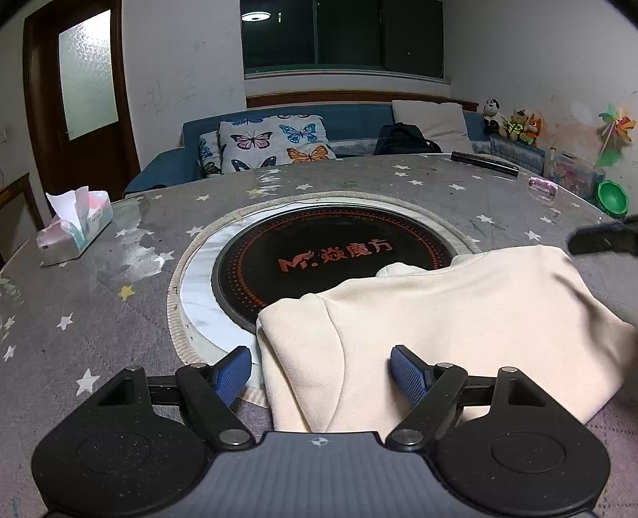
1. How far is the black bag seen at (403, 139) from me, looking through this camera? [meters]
~1.621 meters
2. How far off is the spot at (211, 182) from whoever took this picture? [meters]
~0.480 meters
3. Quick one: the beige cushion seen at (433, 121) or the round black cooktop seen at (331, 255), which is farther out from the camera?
The beige cushion
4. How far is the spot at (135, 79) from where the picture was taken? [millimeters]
~1249 millimeters
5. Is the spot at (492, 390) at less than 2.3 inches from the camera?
No
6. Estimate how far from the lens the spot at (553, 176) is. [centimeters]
~139.0 centimeters
